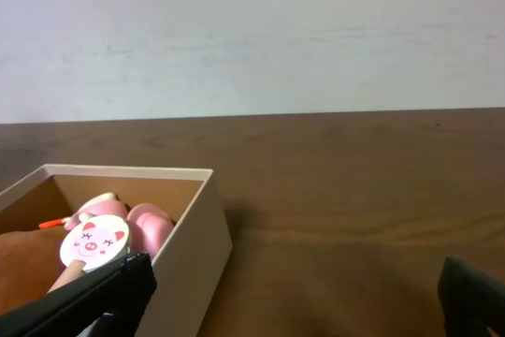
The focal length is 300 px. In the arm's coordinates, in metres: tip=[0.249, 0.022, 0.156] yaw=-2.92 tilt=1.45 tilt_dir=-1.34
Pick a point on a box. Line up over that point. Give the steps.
Box: pixel (194, 257)
Spot straight below the gripper: below the picture
Error right in the picture ≈ -0.089 m
Error up in the picture ≈ 0.102 m
Picture right, in the arm's axes = (cos(yaw), sin(yaw)) = (cos(-2.92), sin(-2.92)) = (-0.976, -0.220)
Picture up, in the arm's axes = (-sin(yaw), cos(yaw)) = (0.220, -0.976)
Move = error right × picture right + error up × picture up = -0.089 × (-0.976, -0.220) + 0.102 × (0.220, -0.976) = (0.109, -0.080) m
Target = tip + move = (0.249, 0.022) + (0.109, -0.080) = (0.358, -0.058) m
Length of the move = √(0.109² + (-0.080)²) = 0.135 m
Lined up to begin with (within 0.02 m)? 0.135 ≥ 0.02, so no
